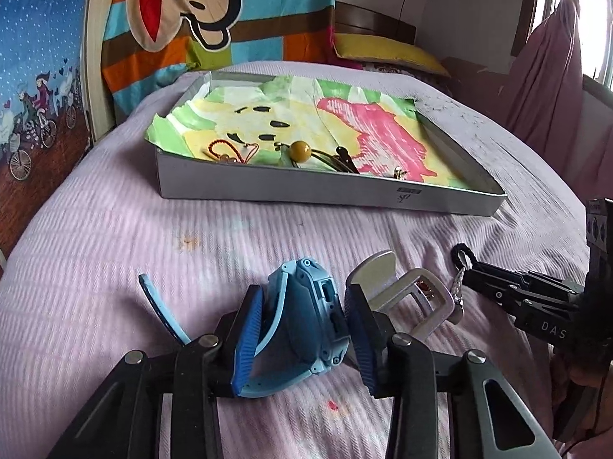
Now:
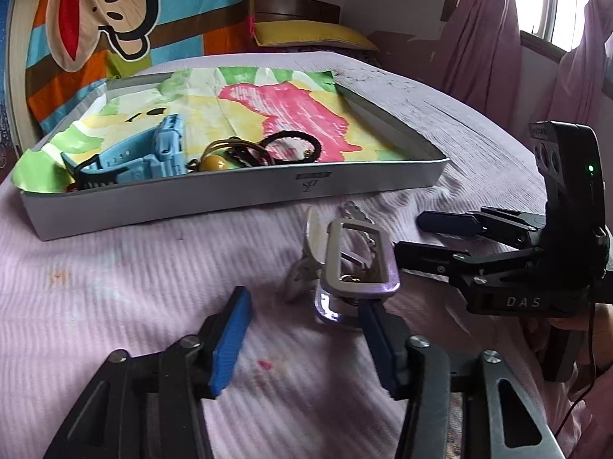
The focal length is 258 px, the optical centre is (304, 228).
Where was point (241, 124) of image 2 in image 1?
[340, 136]
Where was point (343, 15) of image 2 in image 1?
[418, 36]
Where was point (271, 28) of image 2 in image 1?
[350, 41]
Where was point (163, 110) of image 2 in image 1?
[268, 109]
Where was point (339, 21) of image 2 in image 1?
[414, 42]
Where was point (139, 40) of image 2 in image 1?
[220, 32]
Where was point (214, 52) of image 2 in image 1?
[295, 57]
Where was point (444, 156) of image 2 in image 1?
[503, 192]
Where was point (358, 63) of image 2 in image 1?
[434, 92]
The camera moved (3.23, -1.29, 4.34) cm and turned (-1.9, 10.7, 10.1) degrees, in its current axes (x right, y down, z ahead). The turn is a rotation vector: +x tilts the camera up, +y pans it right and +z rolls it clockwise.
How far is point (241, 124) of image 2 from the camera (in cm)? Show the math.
Same point in image 1: (340, 136)
Lens distortion: too large to triangulate
Estimated depth ≈ 24.0 cm
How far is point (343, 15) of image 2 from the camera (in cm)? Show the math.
Same point in image 1: (418, 36)
Lens distortion: too large to triangulate
Estimated depth ≈ 137.1 cm
